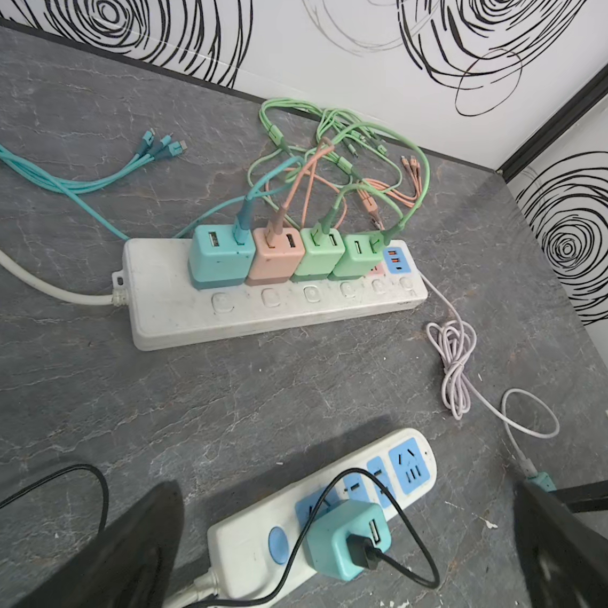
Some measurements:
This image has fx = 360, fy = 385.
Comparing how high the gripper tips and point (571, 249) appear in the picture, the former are lower.
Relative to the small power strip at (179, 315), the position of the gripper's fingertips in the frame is lower.
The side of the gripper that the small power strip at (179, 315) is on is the left.
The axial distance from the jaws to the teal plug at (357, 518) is 7.3 cm.
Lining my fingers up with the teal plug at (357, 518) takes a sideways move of 0.5 cm to the right.
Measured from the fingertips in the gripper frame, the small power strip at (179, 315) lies 12.5 cm to the left, 4.6 cm down and 16.6 cm forward.
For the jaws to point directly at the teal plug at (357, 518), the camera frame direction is down.
